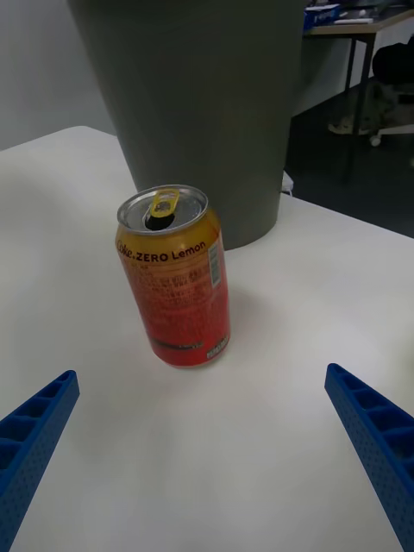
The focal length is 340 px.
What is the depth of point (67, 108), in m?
1.483
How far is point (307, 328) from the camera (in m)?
0.281
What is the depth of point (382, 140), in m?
2.209
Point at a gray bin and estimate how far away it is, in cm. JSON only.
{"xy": [208, 104], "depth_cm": 26.5}
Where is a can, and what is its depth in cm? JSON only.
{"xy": [175, 276], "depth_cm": 19.5}
